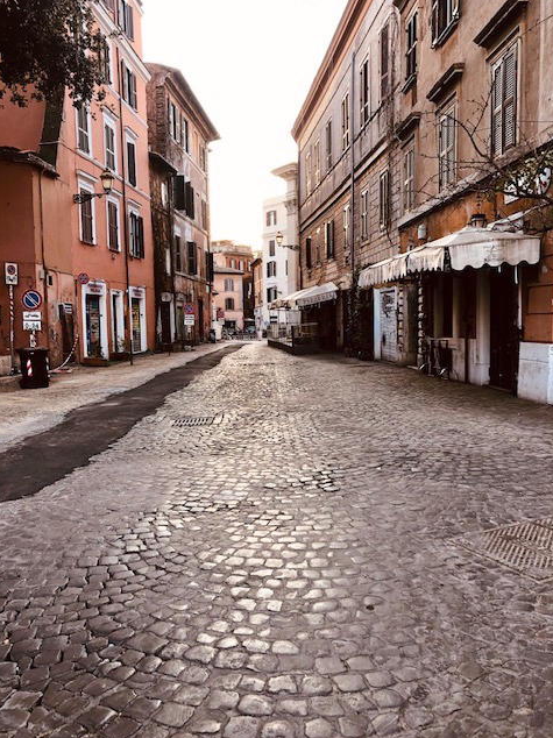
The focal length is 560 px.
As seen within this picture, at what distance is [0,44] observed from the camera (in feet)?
36.6

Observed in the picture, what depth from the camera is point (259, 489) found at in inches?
186

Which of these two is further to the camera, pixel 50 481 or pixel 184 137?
pixel 184 137

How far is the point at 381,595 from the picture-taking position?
9.36 ft

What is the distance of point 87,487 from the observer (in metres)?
4.91

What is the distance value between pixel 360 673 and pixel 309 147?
3182 centimetres

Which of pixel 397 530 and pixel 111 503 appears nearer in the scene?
pixel 397 530

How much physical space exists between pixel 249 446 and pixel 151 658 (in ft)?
13.3

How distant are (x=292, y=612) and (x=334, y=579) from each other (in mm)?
417

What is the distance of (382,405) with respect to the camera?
30.2 feet

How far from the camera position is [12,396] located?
11.8m

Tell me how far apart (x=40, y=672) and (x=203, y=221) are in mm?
39586

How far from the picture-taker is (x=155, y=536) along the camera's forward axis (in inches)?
147

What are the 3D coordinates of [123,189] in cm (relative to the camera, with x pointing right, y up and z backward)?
(-638, 752, -2362)

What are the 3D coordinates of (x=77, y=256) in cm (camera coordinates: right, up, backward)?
(-679, 383, -1927)

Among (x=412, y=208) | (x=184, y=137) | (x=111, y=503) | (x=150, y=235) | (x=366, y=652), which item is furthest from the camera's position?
(x=184, y=137)

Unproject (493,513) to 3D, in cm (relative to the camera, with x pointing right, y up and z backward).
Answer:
(154, -103, -401)

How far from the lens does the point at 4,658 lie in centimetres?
239

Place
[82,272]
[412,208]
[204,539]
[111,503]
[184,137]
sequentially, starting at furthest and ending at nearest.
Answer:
[184,137] > [82,272] > [412,208] > [111,503] > [204,539]

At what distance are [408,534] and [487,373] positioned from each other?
28.2 ft

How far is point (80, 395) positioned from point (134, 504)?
8.08 metres

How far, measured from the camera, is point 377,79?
18.4 m

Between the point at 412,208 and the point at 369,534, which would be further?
the point at 412,208
